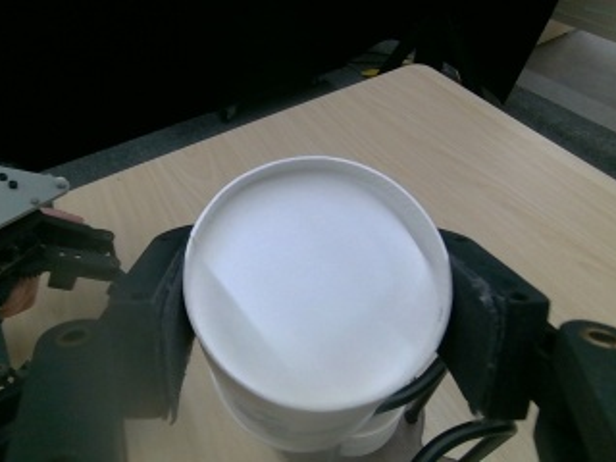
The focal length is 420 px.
The photo places the cup @ column 316, row 280 at a depth of 84 millimeters.
The distance from the camera to the point at column 557, row 137 is 1534 millimeters.
The point at column 122, row 245 sits 403 millimeters from the camera.
A straight line from the cup @ column 316, row 280 to the point at column 557, row 137 would be 1721 millimeters long.
Measured from the camera, the point at column 561, row 114 sits behind the point at column 410, row 185 by 1173 millimeters.
The point at column 274, row 362 sits 77 millimeters from the camera.
